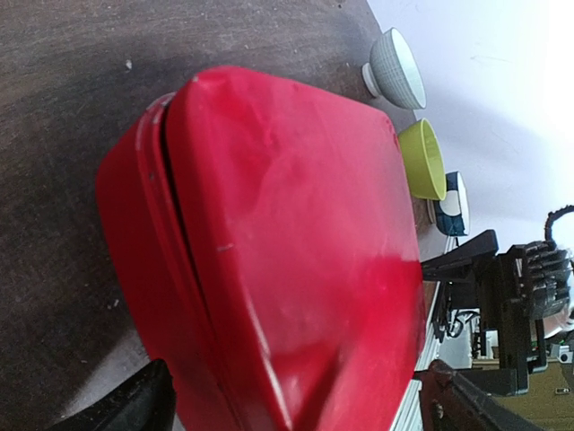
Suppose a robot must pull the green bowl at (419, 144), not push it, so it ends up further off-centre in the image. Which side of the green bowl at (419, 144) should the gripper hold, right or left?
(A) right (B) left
(A) right
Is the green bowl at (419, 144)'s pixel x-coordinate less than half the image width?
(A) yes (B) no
(B) no
